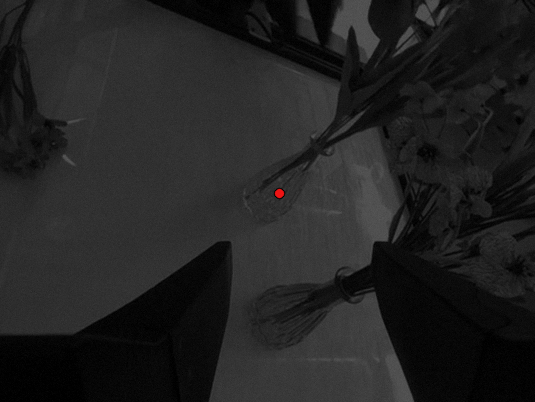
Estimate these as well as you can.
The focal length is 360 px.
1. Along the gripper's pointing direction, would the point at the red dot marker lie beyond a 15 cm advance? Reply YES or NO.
YES
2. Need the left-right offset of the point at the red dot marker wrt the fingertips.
Approximately 1.2 cm to the left.
